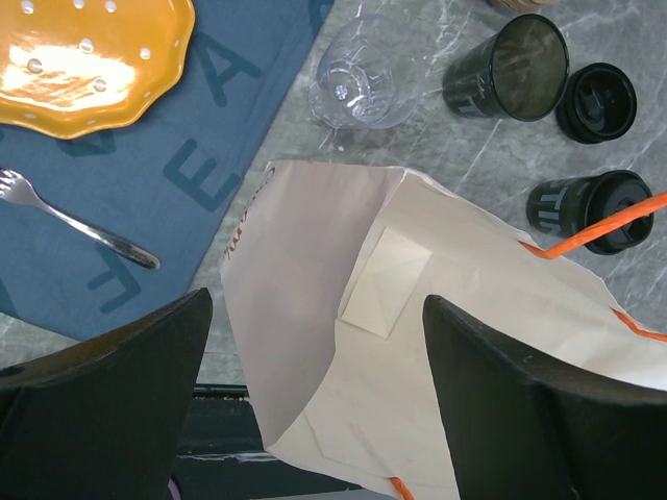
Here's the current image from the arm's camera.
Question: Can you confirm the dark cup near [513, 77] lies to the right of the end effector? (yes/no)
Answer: Yes

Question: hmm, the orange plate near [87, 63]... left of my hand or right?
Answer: Left

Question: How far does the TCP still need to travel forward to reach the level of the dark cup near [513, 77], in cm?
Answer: 32.4 centimetres

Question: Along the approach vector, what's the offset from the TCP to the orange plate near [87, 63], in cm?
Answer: 23.1 centimetres

